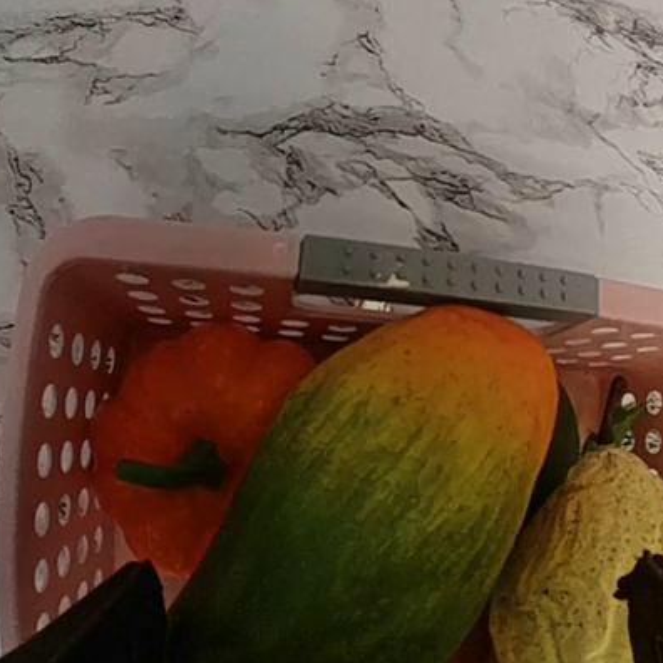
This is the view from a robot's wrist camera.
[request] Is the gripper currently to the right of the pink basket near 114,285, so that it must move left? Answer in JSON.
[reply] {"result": true}
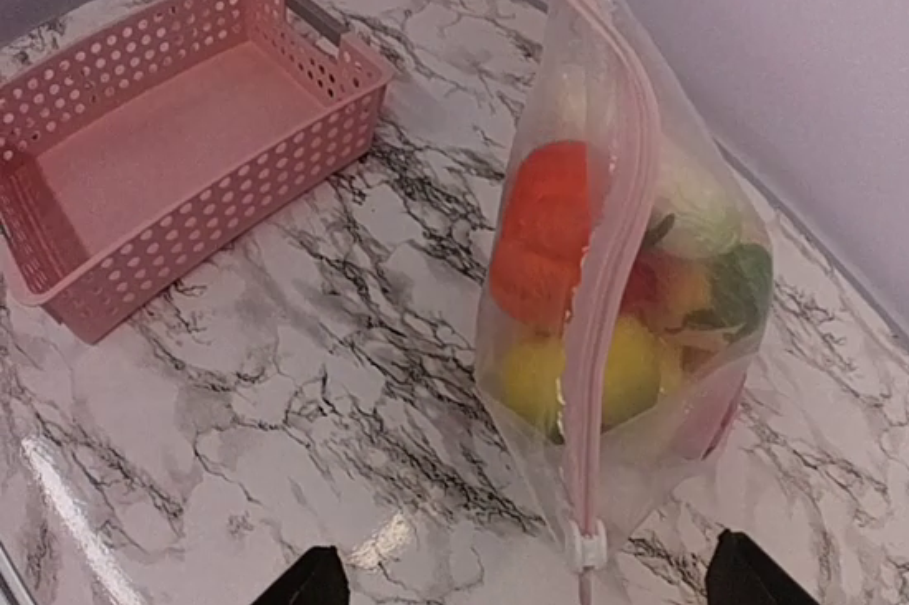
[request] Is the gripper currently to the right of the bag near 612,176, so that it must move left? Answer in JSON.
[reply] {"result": false}
